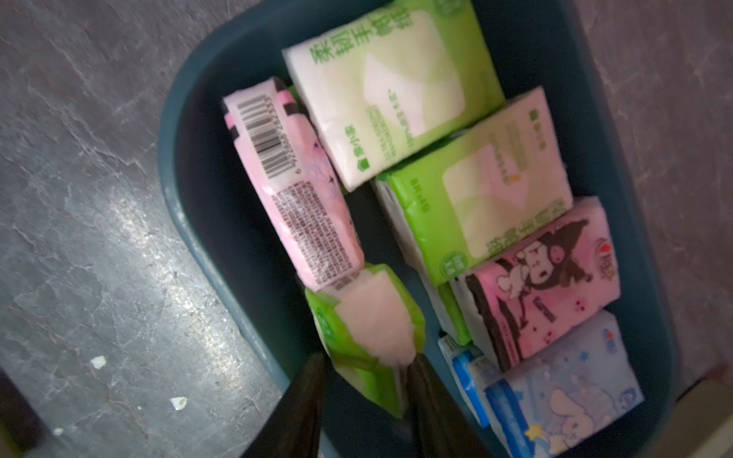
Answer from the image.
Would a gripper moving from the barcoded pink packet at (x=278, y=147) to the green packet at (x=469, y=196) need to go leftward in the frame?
No.
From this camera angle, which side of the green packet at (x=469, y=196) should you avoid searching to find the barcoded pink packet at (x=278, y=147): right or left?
Right.
